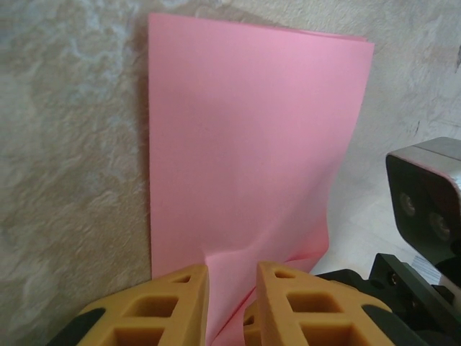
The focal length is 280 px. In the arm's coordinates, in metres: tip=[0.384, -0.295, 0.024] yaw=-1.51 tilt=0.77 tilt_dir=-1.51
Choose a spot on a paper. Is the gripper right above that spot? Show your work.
Paper: pixel (255, 104)
Going straight down, the gripper lands at: (219, 265)
Gap right in the picture ~ 0.011 m
Gap up in the picture ~ 0.053 m
Picture right, in the arm's axes = (cos(yaw), sin(yaw)) = (cos(-1.51), sin(-1.51)) = (0.061, -0.998)
Picture up, in the arm's axes = (-sin(yaw), cos(yaw)) = (0.998, 0.061)
Move = gap right * picture right + gap up * picture up = 0.011 * (0.061, -0.998) + 0.053 * (0.998, 0.061) = (0.054, -0.008) m
Target = tip + move = (0.384, -0.295) + (0.054, -0.008) = (0.438, -0.303) m
Distance to move = sqrt(0.054**2 + (-0.008)**2) = 0.055 m
Lined up (within 0.02 m)? 0.055 >= 0.02, so no
